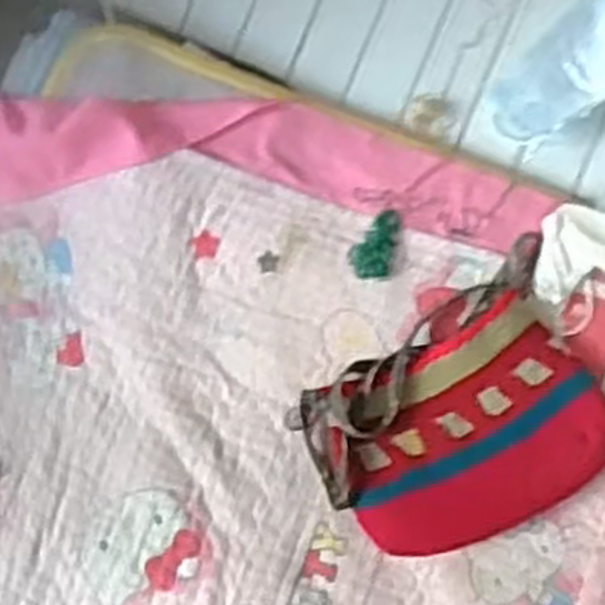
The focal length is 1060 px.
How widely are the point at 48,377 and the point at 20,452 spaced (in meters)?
0.072

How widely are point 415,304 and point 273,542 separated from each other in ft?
0.793

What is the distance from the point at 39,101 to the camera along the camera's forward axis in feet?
3.149

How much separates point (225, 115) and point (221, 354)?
0.212 metres

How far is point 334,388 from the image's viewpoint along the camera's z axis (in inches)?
35.58

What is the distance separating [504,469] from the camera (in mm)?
876

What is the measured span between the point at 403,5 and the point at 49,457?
517 millimetres

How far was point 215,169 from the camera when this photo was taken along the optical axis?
3.103 ft

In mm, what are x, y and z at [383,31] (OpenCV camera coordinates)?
(75, -247, 956)

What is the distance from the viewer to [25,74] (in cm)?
98.6

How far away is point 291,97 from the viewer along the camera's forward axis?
37.62 inches

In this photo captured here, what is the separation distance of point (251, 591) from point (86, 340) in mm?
265

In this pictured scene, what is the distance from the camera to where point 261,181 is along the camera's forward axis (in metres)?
0.945

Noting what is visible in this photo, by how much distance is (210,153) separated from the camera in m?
0.946

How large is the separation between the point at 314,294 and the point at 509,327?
0.174m

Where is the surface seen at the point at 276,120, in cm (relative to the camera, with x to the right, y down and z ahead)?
(-2.2, -16.3, 94.7)

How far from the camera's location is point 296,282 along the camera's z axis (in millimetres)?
931

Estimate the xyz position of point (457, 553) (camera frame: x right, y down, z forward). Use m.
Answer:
(0.132, 0.214, 0.893)
